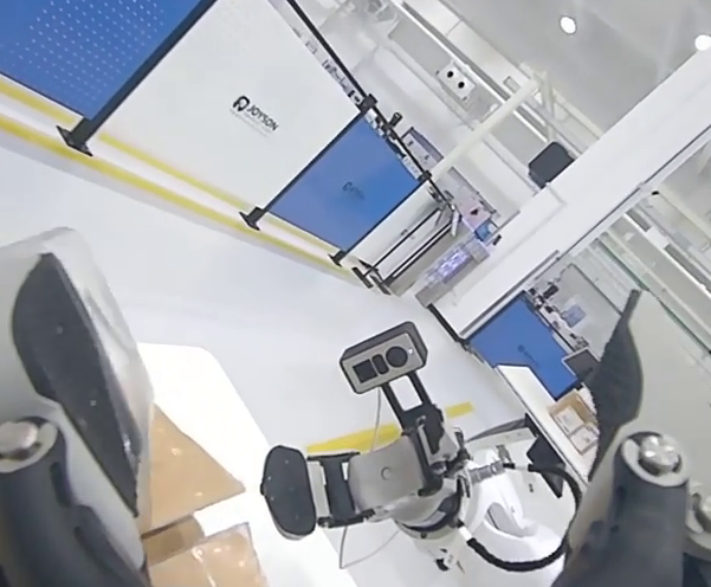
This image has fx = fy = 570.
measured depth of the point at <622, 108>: 310.0 inches
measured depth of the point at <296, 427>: 95.4 inches
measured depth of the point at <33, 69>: 80.5 inches
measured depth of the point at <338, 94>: 126.9 inches
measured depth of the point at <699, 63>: 249.2 inches
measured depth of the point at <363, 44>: 332.5 inches
